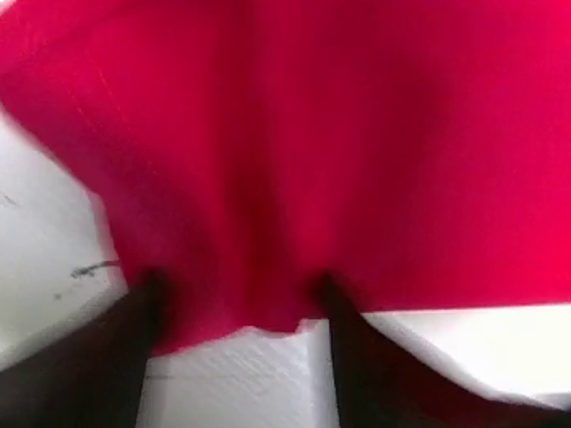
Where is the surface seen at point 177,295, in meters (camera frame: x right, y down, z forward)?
(-0.024, 0.018, 0.142)

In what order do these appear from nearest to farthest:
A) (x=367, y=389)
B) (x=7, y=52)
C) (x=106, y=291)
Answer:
(x=367, y=389), (x=7, y=52), (x=106, y=291)

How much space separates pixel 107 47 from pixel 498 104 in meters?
0.075

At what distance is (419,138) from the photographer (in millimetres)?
127

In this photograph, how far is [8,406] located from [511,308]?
120 mm

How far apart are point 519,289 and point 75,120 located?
100 mm

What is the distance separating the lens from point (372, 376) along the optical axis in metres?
0.084

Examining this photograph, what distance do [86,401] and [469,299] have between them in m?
0.091

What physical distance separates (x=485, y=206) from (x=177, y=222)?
0.064 m

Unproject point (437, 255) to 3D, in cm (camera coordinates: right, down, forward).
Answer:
(3.2, 0.9, 13.7)

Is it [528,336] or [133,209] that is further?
[528,336]

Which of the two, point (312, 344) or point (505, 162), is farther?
point (312, 344)

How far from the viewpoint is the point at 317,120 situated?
0.125 metres

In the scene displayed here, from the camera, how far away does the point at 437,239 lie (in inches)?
5.35

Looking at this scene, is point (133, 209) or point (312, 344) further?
point (312, 344)

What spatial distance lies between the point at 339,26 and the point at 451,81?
0.94 inches

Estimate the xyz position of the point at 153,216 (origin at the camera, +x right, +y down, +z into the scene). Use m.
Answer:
(-0.028, 0.000, 0.133)

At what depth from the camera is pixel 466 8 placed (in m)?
0.115

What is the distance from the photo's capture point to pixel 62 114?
4.88 inches

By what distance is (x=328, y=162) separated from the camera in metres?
0.129

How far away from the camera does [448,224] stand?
0.134 m

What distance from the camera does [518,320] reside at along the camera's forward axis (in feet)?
0.512

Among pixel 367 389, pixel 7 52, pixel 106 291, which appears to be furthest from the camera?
pixel 106 291
